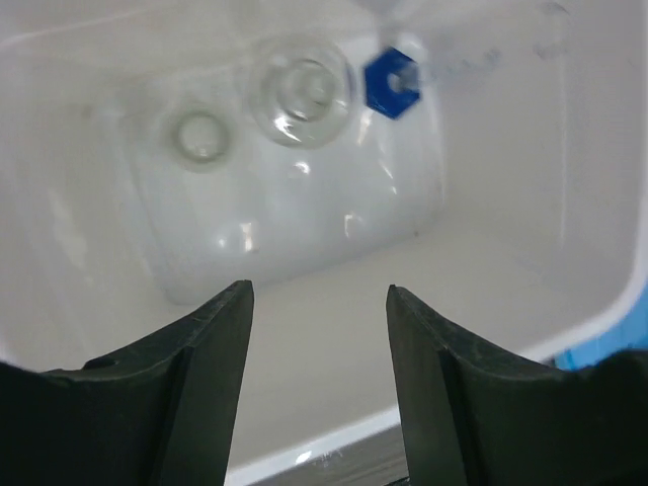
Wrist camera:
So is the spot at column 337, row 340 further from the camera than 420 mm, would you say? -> No
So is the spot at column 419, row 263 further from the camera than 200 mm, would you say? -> Yes
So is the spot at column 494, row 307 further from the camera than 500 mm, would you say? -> No
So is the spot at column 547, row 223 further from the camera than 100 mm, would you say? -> Yes
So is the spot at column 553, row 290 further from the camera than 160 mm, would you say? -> Yes
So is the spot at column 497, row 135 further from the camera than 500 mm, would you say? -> No
